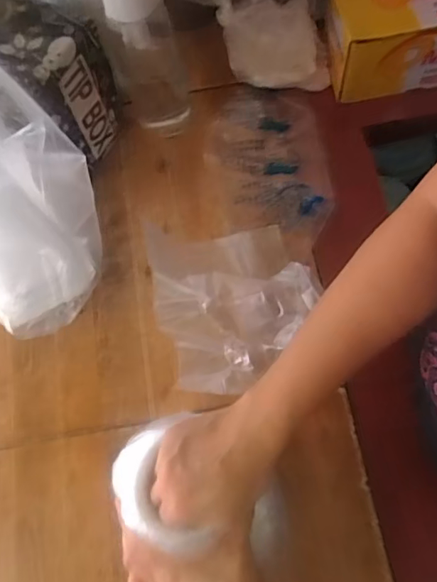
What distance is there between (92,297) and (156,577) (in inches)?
10.98

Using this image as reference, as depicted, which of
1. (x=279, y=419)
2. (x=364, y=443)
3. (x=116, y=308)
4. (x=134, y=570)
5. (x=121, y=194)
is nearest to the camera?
(x=279, y=419)

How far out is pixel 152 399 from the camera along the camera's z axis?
21.53 inches

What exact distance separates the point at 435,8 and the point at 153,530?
584mm

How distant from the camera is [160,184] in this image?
2.076 feet

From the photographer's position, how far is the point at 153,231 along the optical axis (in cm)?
58.2

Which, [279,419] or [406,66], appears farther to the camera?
[406,66]

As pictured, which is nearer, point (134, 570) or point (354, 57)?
point (134, 570)

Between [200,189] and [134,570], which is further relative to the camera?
[200,189]

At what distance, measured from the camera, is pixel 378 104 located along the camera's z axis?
64.1 cm

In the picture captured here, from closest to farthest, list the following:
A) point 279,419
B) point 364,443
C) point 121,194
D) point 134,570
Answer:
point 279,419 < point 134,570 < point 364,443 < point 121,194

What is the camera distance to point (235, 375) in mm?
530

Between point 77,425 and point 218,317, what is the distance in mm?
180

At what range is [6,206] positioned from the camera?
456 mm

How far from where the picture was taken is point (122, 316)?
0.574m

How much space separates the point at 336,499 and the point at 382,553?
60mm

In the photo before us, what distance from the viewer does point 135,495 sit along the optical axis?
1.402 ft

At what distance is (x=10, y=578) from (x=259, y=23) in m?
0.619

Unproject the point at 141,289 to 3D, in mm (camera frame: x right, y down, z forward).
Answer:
(-84, -2, 582)

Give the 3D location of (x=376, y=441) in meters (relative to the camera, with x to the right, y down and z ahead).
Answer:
(0.158, 0.150, 0.523)

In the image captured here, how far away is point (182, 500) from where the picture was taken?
389 mm

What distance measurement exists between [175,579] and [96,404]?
0.606 ft

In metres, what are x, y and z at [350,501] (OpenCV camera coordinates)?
(0.125, 0.198, 0.498)
